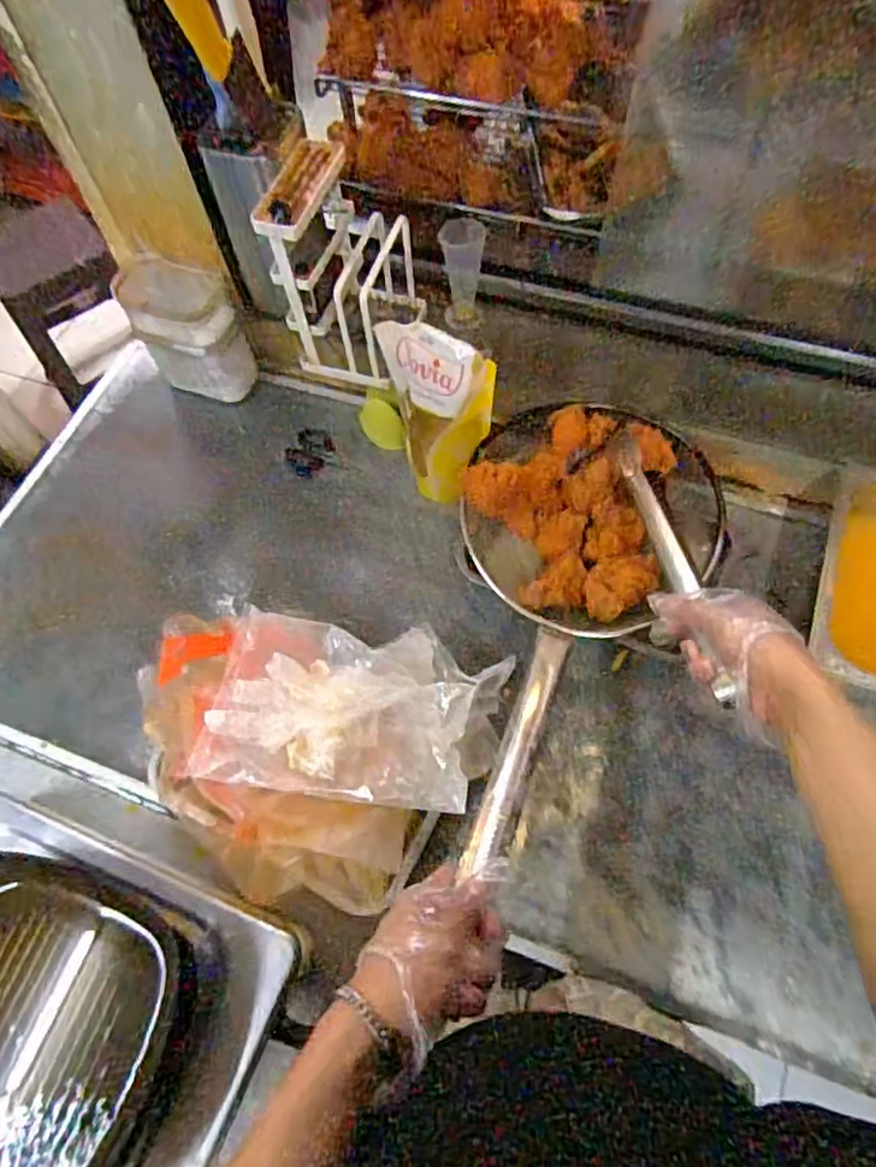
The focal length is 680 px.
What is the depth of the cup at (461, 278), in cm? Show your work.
Edge pixels: (464, 216), (453, 326)
Physical span ≈ 13.9 cm
Apparent span = √((464 − 453)² + (326 − 216)²) = 111 px
Depth = focal length × physical span ÷ apparent span = 680 × 13.9 ÷ 111 = 85.2 cm
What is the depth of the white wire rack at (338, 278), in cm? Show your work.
Edge pixels: (301, 139), (387, 387)
Physical span ≈ 30.8 cm
Apparent span = √((387 − 301)² + (387 − 139)²) = 262 px
Depth = focal length × physical span ÷ apparent span = 680 × 30.8 ÷ 262 = 79.9 cm
